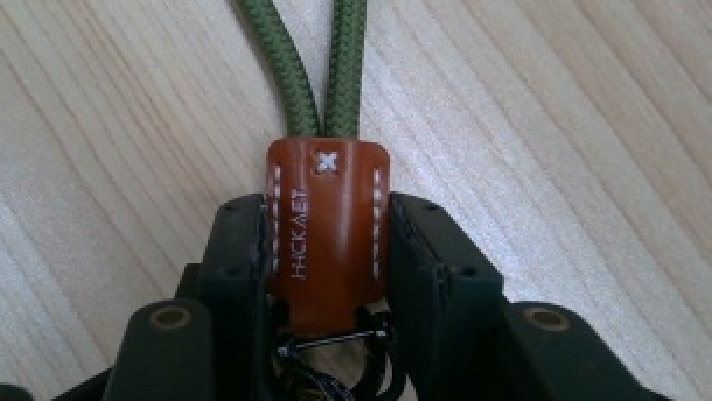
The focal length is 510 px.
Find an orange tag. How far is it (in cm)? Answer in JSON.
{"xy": [327, 171], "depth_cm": 8.4}
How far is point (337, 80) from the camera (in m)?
0.089
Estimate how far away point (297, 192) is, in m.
0.085
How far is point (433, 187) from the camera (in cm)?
11.2
